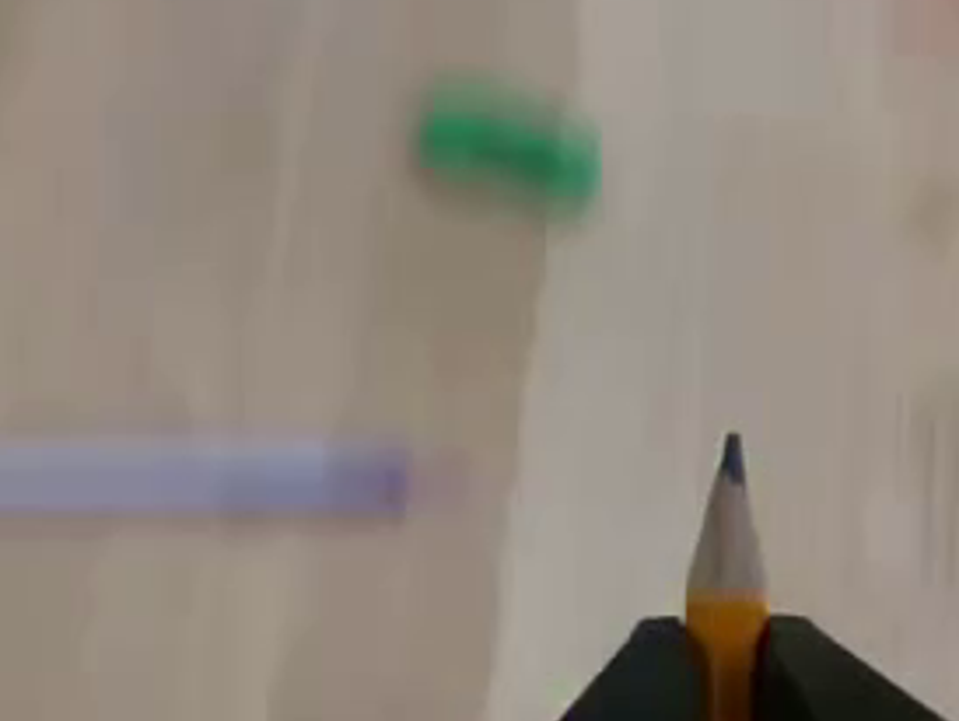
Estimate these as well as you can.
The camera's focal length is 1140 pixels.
Suppose the yellow pencil seen at (722, 572) is pushed on its right side, camera view. Does it slide toward the green eraser seen at (498, 141)?

yes

Which image direction, left or right, takes a centred tool toward the yellow pencil seen at (722, 572)?

right

